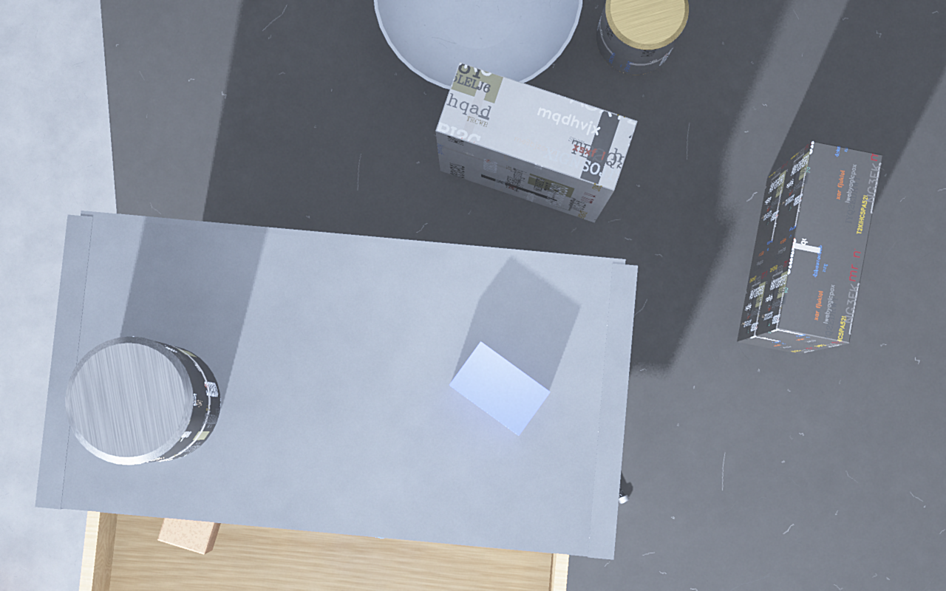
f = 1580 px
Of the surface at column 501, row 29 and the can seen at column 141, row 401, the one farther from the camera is the surface at column 501, row 29.
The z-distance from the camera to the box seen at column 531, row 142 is 4.2 feet.
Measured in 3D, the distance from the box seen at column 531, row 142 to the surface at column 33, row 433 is 4.1 feet.
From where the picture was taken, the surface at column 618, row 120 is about 4.2 feet away.
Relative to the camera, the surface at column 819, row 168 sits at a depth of 4.3 feet.
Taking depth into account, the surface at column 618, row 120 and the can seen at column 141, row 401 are 1.7 feet apart.
